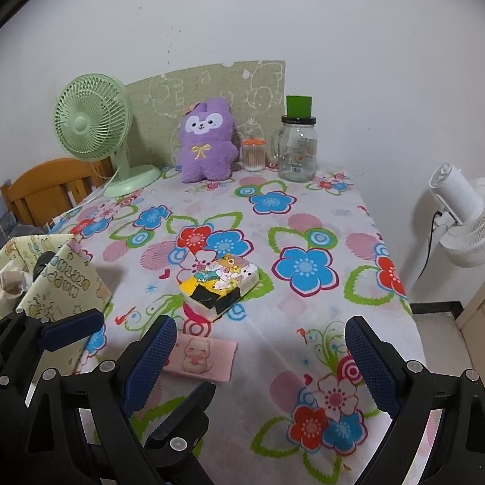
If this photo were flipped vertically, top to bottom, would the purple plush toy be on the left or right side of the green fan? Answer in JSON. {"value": "right"}
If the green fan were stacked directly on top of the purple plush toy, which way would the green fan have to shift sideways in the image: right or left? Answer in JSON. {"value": "right"}
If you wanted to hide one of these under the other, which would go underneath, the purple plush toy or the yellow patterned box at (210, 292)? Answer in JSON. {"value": "the yellow patterned box"}
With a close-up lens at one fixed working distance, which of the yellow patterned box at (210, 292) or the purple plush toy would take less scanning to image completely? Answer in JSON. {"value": "the yellow patterned box"}
